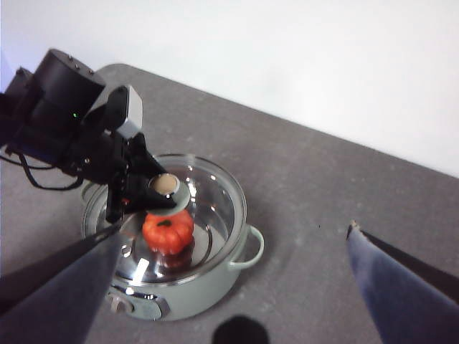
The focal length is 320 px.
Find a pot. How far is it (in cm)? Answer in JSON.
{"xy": [155, 286], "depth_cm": 40.2}
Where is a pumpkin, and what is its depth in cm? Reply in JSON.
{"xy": [168, 234], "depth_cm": 49.2}
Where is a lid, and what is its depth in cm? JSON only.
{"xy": [216, 208], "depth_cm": 56.3}
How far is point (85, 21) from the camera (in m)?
1.00
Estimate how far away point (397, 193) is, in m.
0.71
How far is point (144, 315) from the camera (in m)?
0.45
